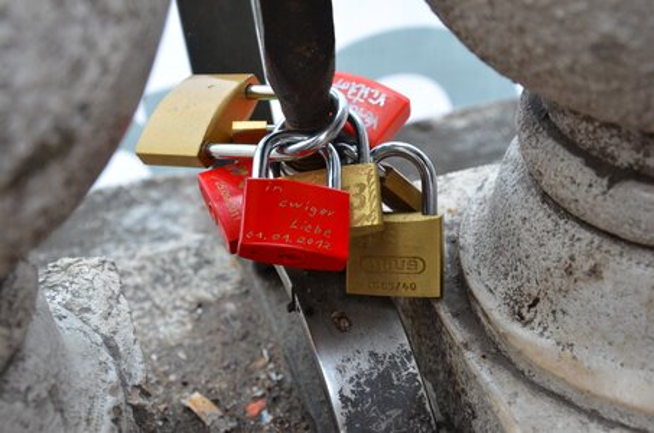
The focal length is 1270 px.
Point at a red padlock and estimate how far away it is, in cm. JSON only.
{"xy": [295, 215], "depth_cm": 48.9}
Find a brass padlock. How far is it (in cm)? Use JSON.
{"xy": [402, 241], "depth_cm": 52.7}
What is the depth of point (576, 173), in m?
0.464
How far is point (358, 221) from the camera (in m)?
0.498
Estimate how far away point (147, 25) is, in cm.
39.1
